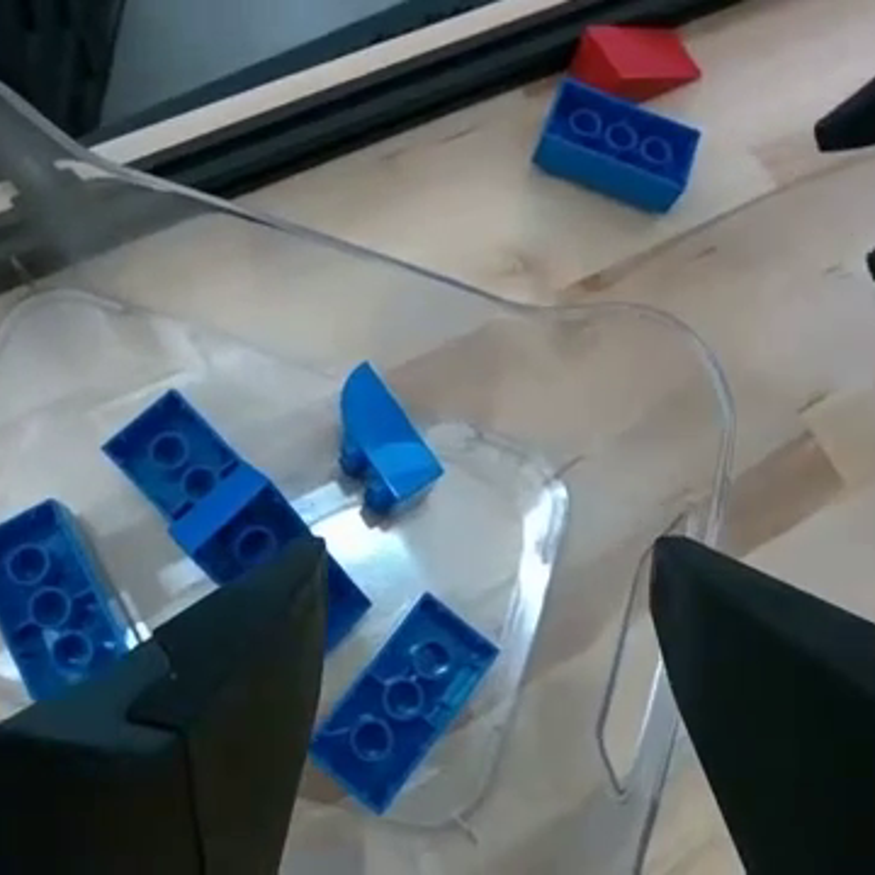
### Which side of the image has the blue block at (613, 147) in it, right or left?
right

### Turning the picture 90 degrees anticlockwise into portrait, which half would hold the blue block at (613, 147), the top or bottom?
top

